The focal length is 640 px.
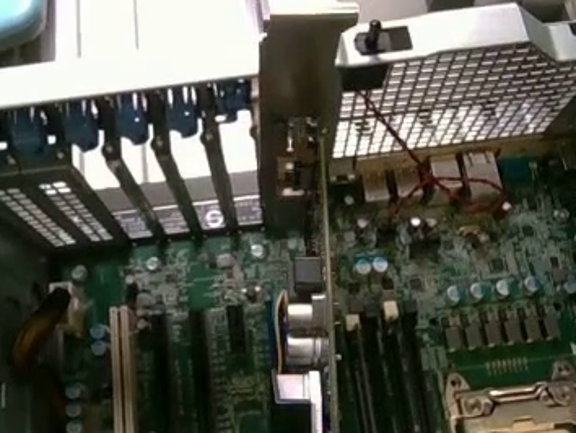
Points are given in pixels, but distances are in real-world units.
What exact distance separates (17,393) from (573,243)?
0.985 feet

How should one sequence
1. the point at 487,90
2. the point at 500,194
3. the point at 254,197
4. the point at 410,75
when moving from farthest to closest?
the point at 500,194, the point at 254,197, the point at 487,90, the point at 410,75

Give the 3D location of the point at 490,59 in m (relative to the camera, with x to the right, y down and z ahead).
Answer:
(0.082, -0.064, 0.266)

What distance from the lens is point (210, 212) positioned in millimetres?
333

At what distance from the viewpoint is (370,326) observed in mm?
338

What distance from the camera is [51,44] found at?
0.420 m

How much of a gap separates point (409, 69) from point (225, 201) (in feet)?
0.360

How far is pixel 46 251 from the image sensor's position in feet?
1.139

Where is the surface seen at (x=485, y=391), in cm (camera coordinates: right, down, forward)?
(10.0, 8.9, 33.0)

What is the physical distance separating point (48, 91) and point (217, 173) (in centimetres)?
8.5

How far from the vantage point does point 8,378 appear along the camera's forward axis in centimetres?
28.5

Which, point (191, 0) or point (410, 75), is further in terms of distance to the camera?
point (191, 0)

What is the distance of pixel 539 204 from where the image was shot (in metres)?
0.368

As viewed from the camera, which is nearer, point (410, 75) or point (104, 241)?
point (410, 75)

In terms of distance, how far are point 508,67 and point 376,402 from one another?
0.567 ft

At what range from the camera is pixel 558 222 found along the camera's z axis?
36.4 cm

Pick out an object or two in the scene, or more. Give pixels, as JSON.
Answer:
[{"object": "gpu", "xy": [298, 314]}]

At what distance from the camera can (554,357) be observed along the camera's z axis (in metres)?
0.339
